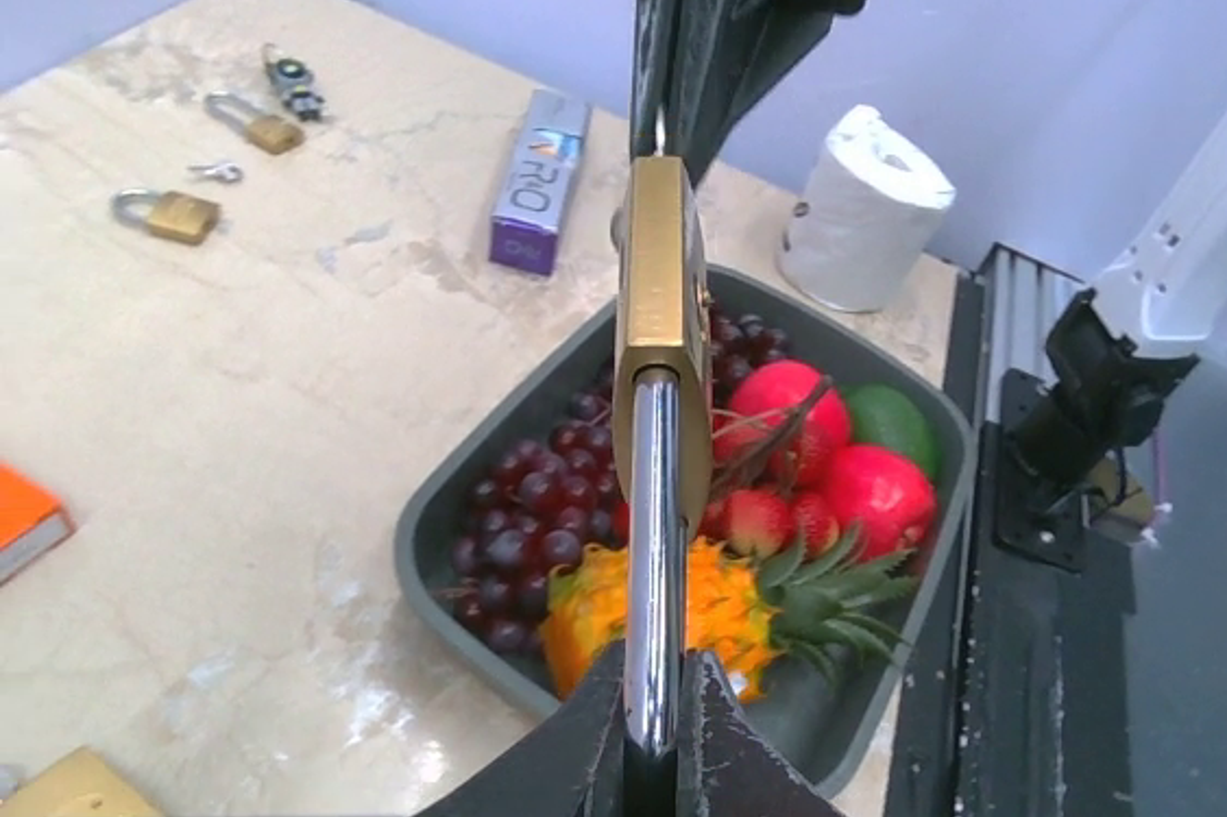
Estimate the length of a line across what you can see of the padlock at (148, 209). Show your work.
Actual size ≈ 6.9 cm
Endpoints: (111, 200), (215, 226)
Size in the image = √((215 − 111)² + (226 − 200)²) = 107 px
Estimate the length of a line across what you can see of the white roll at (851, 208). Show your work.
Actual size ≈ 10.2 cm
Endpoints: (810, 182), (918, 252)
Size in the image = √((918 − 810)² + (252 − 182)²) = 129 px
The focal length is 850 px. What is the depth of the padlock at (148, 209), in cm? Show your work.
Depth = focal length × actual size / size in the image = 850 × 6.9 / 107 = 54.8 cm
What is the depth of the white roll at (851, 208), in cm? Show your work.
Depth = focal length × actual size / size in the image = 850 × 10.2 / 129 = 67.2 cm
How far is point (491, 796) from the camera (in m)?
0.084
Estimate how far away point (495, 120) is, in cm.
72.8
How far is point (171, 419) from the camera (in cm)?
47.1
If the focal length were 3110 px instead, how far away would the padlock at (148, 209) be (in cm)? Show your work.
Depth = focal length × actual size / size in the image = 3110 × 6.9 / 107 = 200.6 cm
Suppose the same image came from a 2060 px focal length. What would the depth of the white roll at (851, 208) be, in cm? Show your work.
Depth = focal length × actual size / size in the image = 2060 × 10.2 / 129 = 162.9 cm
